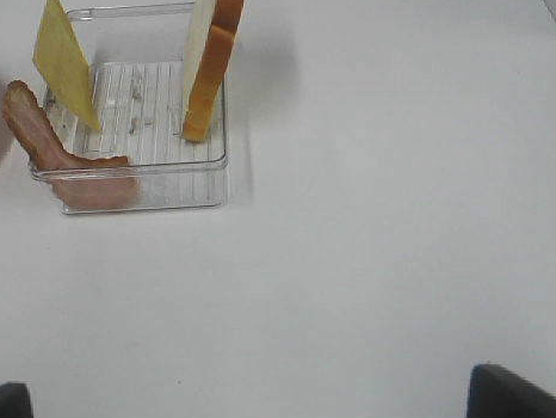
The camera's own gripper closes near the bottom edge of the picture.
Prompt: Please give the horizontal and the vertical move that line up the jaws with the top slice near <215, 18>. I need it in cm. Return JSON. Count right and down as positive.
Response: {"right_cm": -1.0, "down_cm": -8.0}

Prompt: the depth at the top slice near <215, 18>? I need it in cm. Return JSON.
Response: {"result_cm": 39.2}

